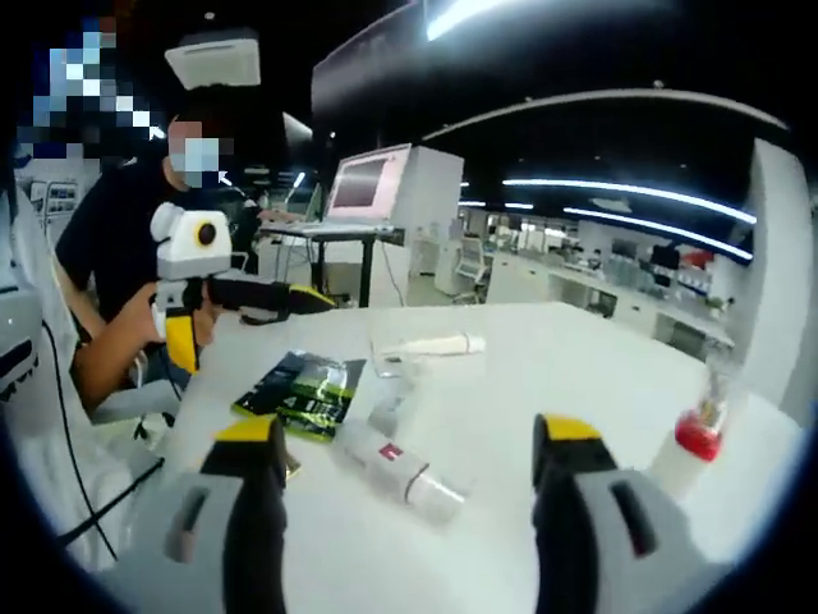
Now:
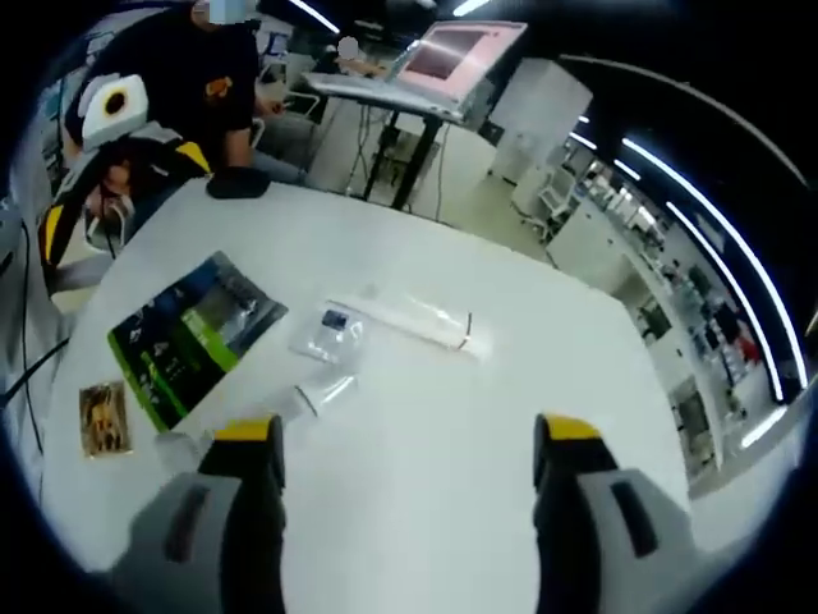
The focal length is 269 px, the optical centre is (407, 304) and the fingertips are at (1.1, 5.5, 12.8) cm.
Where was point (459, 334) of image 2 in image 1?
[464, 345]
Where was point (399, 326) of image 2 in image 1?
[429, 352]
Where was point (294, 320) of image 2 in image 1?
[372, 364]
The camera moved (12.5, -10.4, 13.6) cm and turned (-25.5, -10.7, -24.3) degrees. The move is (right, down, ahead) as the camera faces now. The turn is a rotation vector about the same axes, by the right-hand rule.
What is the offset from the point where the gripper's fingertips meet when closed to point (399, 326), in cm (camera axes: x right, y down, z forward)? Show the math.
Same point in image 1: (429, 352)
Lens distortion: small
Corrected for the turn = (429, 352) rotated by (25.5, 10.7, 24.3) degrees = (484, 249)
Parallax in x = 484 − 399 = 85 px
Pixels from centre = 484 − 407 = 77 px
Depth = (focal length × move right − pixels from centre × move ahead) ÷ parallax = (269 × 12.5 − 77 × 13.6) ÷ 85 = (3362.5 − 1047.2) ÷ 85 = 2315.3 ÷ 85 = 27.2 cm
Right of the camera = (x − centre x) × depth ÷ focal length = (399 − 407) × 27.2 ÷ 269 = -0.8 cm
Down from the camera = (y − centre y) × depth ÷ focal length = (326 − 304) × 27.2 ÷ 269 = 2.2 cm
From the fingertips = (right, down, depth) − fingertips = (-0.8, 2.2, 27.2) − (1.1, 5.5, 12.8) = (-1.9, -3.3, 14.4) cm
Would the fingertips close on that exact spot? no
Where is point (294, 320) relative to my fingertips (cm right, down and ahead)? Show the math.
Same point in image 1: (372, 364)
Lens distortion: small
Corrected for the turn = (372, 364) rotated by (25.5, 10.7, 24.3) degrees = (426, 236)
Parallax in x = 426 − 294 = 132 px
Pixels from centre = 426 − 407 = 19 px
Depth = (focal length × move right − pixels from centre × move ahead) ÷ parallax = (269 × 12.5 − 19 × 13.6) ÷ 132 = (3362.5 − 258.4) ÷ 132 = 3104.1 ÷ 132 = 23.5 cm
Right of the camera ≈ -10.6 cm
Down from the camera ≈ 1.5 cm
From the fingertips = (right, down, depth) − fingertips = (-10.6, 1.5, 23.5) − (1.1, 5.5, 12.8) = (-11.7, -4.0, 10.7) cm
Would the fingertips close on that exact spot? no
